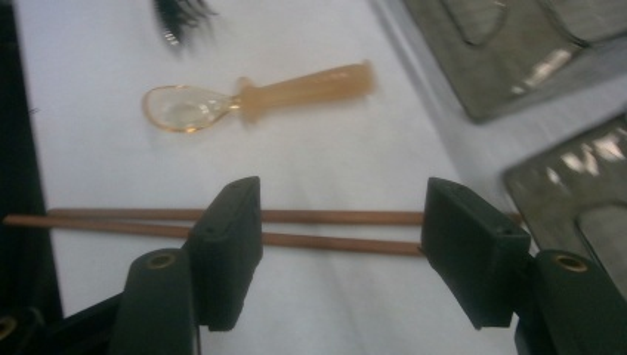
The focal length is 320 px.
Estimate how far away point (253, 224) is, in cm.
8.5
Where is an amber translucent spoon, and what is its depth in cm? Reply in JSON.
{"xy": [184, 107], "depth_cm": 18.6}
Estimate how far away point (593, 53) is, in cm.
14.3
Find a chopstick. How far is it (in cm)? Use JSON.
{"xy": [293, 240], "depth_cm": 17.1}
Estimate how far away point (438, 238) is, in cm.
8.6
